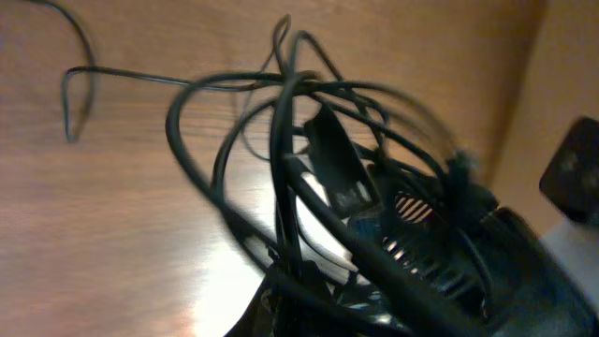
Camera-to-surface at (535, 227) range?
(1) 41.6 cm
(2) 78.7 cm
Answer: (2)
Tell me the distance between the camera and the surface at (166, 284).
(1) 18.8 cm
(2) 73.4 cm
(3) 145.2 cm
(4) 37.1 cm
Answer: (4)
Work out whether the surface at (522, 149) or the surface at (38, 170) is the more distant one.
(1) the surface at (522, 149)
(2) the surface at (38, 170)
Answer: (1)
